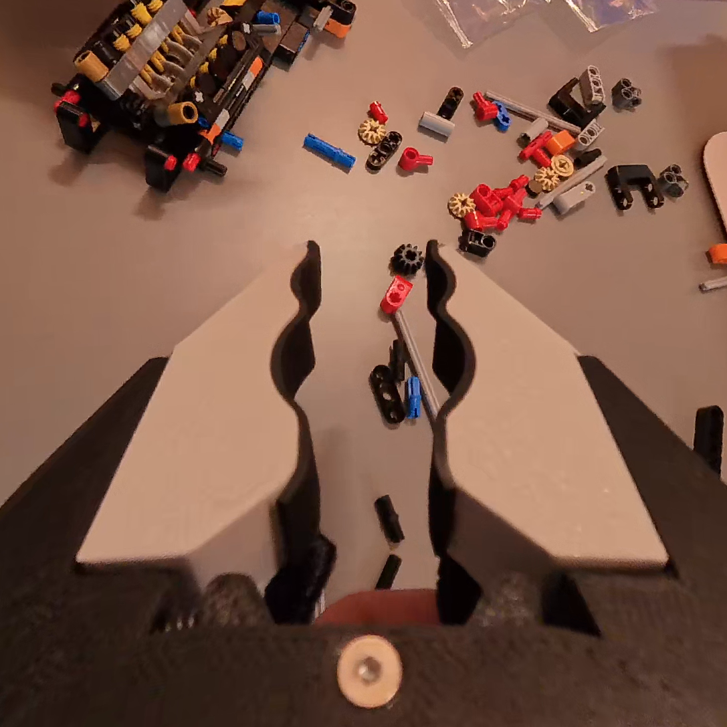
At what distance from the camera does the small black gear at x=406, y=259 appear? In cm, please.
22.1 centimetres
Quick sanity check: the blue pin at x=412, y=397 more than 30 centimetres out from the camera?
Nope
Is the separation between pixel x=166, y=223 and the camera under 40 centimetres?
Yep
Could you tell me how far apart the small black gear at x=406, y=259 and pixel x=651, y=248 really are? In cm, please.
13.8 centimetres
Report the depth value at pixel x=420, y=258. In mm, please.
223 millimetres
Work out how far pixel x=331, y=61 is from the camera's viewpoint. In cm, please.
24.6 centimetres
